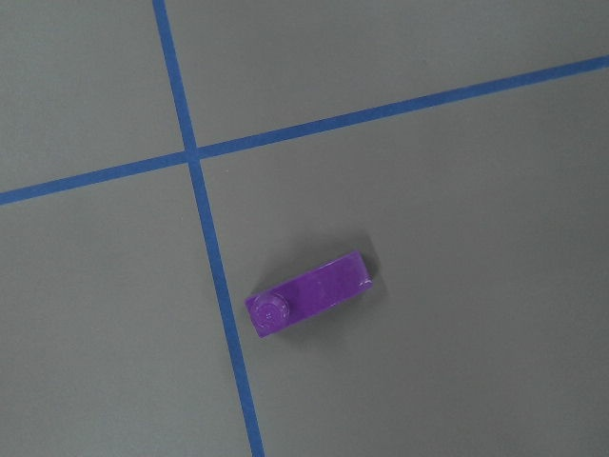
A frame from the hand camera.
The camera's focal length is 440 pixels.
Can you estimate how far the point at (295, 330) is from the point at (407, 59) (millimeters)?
238 mm.
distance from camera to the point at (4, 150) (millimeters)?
358 mm.
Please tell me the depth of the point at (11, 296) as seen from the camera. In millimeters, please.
354 mm.
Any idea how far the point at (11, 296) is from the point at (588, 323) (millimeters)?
464 mm.
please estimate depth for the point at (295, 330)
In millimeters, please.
354 mm.
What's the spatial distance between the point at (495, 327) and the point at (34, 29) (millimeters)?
447 mm.
